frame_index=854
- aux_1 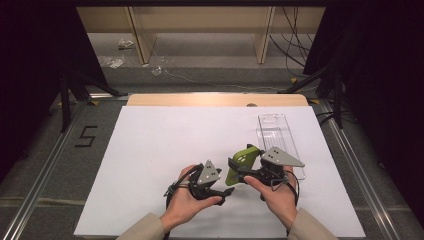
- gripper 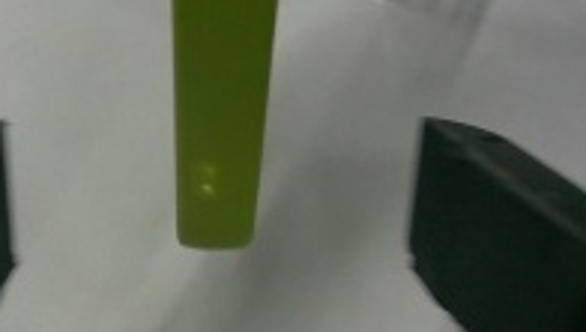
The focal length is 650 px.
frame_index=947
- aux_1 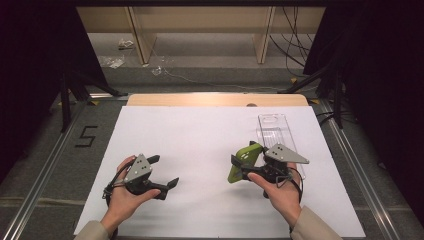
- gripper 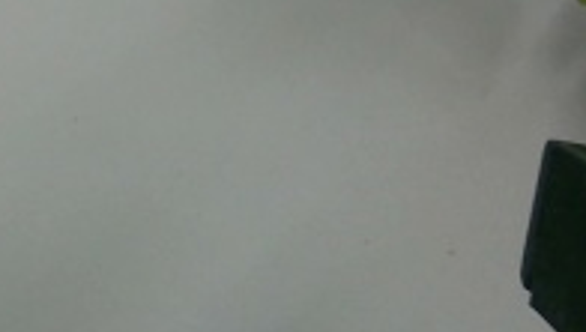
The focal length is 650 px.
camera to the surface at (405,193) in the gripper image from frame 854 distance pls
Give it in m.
That's 0.195 m.
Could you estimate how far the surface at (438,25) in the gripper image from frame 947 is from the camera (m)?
I'd say 0.302 m.
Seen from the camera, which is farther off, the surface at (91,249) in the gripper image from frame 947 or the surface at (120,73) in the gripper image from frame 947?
The surface at (120,73) in the gripper image from frame 947, it's more distant.
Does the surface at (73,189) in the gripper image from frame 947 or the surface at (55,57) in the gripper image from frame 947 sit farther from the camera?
The surface at (55,57) in the gripper image from frame 947 is the more distant one.
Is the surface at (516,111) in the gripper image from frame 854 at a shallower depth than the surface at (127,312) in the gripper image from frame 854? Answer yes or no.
no
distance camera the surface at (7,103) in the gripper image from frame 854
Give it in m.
Estimated at 0.188 m.
